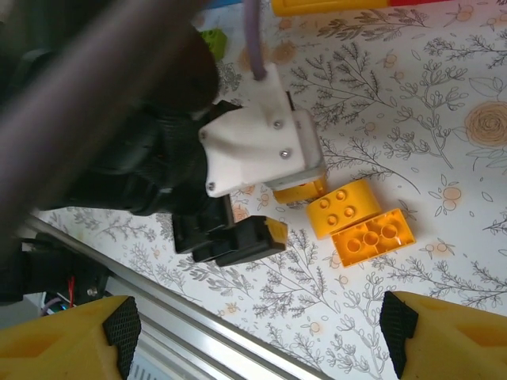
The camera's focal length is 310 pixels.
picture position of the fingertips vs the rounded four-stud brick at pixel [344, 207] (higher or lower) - lower
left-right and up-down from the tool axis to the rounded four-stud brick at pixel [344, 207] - 7.6 cm to the right and 5.4 cm down
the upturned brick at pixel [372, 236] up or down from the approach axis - down
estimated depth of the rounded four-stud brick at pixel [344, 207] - 26.4 cm
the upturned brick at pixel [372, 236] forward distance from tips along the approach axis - 15.5 cm
